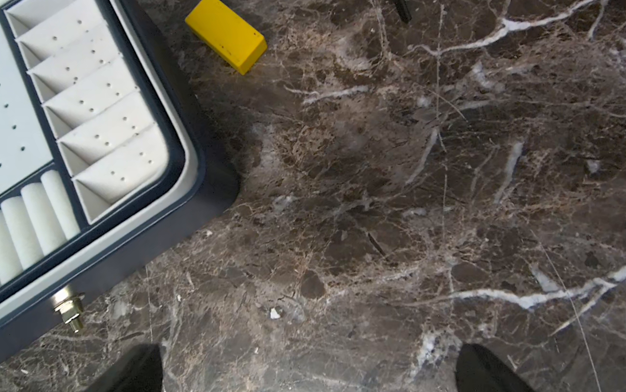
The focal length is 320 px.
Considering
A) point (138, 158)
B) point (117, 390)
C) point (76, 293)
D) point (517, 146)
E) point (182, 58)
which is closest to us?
point (117, 390)

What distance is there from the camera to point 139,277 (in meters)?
0.23

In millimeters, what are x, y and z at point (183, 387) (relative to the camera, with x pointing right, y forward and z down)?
(-84, 214, 114)

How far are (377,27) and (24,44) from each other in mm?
223

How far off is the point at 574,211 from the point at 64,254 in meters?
0.29

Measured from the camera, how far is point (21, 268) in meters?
0.16

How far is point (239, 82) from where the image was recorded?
0.777 ft

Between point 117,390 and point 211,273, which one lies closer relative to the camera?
point 117,390

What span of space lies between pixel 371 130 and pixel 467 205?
0.08 m

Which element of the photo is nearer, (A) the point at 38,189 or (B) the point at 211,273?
(A) the point at 38,189

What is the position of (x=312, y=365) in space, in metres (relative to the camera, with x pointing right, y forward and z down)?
(-0.001, 0.209, 0.097)

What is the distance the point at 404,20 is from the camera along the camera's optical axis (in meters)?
0.23

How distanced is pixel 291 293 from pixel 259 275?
0.02 metres

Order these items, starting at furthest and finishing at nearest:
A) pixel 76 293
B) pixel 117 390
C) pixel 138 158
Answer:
pixel 76 293 → pixel 138 158 → pixel 117 390

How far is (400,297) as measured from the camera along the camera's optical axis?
0.21 meters

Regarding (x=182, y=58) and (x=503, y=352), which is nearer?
(x=503, y=352)

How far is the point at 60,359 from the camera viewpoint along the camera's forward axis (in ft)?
0.73

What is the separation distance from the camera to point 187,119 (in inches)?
6.61

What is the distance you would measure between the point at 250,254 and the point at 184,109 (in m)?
0.10

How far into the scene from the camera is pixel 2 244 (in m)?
0.16

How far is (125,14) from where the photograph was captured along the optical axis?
6.89 inches

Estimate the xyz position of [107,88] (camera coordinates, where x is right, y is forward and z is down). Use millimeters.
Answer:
(-112, 169, -55)
